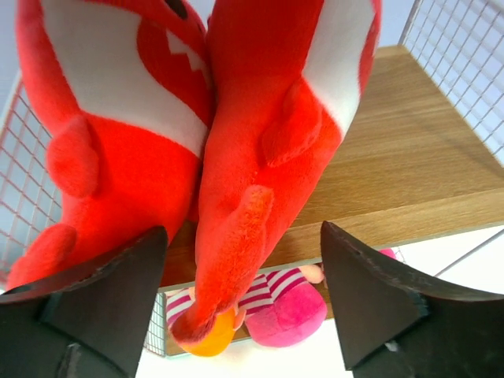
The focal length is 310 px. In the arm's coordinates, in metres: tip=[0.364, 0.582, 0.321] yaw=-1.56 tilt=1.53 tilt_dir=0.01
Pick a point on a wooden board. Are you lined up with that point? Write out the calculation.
Wooden board: at (412, 176)
Going straight down, the gripper lands at: (242, 231)
Error right in the image ≈ 0.111 m
Error up in the image ≈ 0.058 m
Image right, in the arm's axes = (cos(yaw), sin(yaw)) = (cos(-1.56), sin(-1.56)) = (0.011, -1.000)
Image up, in the arm's axes = (-sin(yaw), cos(yaw)) = (1.000, 0.011)
Move = error right * image right + error up * image up = 0.111 * (0.011, -1.000) + 0.058 * (1.000, 0.011) = (0.059, -0.110) m
Goal = tip + move = (0.364, 0.582) + (0.059, -0.110) = (0.423, 0.472) m
Length of the move = sqrt(0.059^2 + (-0.110)^2) = 0.125 m
Lined up (within 0.02 m)? 0.125 >= 0.02, so no
